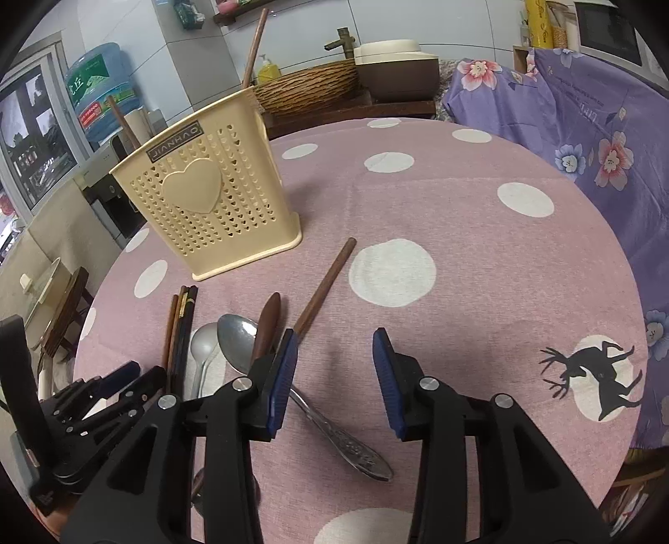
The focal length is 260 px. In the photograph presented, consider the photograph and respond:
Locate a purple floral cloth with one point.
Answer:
[586, 125]

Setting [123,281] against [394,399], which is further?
[123,281]

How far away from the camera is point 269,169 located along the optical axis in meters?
0.20

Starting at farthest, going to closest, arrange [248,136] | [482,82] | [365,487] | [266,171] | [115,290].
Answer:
[482,82] > [115,290] > [266,171] > [248,136] > [365,487]

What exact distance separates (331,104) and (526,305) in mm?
784

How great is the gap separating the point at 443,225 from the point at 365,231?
2.96 inches

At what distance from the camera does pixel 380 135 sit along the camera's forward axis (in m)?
0.41

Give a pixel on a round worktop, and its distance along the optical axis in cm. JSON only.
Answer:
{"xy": [459, 217], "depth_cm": 22.5}

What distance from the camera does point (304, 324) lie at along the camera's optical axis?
18.5 cm

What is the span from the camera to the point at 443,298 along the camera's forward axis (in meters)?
0.17

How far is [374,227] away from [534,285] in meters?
0.16

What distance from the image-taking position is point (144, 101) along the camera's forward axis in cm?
64.7

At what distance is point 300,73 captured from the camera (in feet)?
1.90

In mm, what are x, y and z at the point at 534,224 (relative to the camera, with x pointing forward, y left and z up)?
(194, -196, 45)

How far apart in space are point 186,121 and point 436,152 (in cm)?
32.2

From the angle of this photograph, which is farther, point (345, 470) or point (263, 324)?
point (263, 324)

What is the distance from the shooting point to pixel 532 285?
15.6 centimetres

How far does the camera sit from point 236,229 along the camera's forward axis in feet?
0.74

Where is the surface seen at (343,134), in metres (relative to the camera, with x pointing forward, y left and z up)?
(0.455, -0.015, 0.264)
